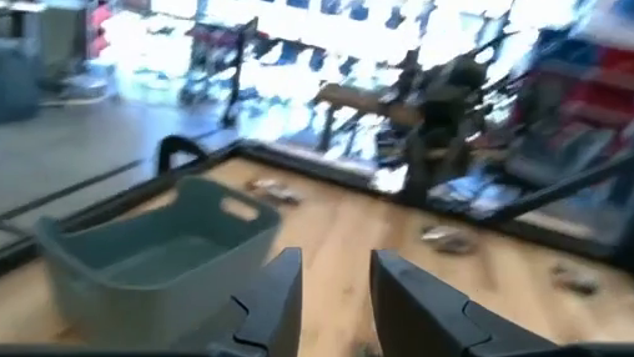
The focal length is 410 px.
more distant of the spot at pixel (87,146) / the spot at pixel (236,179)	The spot at pixel (87,146)
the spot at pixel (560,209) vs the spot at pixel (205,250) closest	The spot at pixel (205,250)
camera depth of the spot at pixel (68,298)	11.7 in
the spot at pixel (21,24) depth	122.9 in
